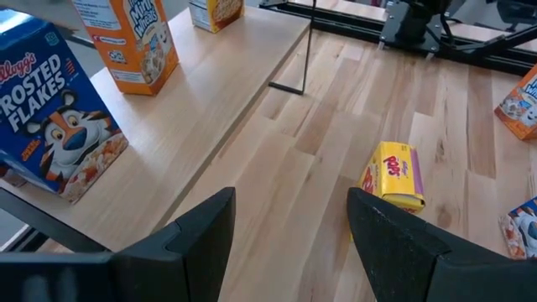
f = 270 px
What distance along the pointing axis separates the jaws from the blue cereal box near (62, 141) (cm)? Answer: 9 cm
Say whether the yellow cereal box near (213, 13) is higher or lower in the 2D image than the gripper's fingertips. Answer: higher
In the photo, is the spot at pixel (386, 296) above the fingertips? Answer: no
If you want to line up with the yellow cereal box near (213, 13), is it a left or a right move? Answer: left
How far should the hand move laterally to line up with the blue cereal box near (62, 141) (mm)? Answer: left: 163 mm
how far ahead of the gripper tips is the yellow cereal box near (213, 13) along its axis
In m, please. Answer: 0.31 m
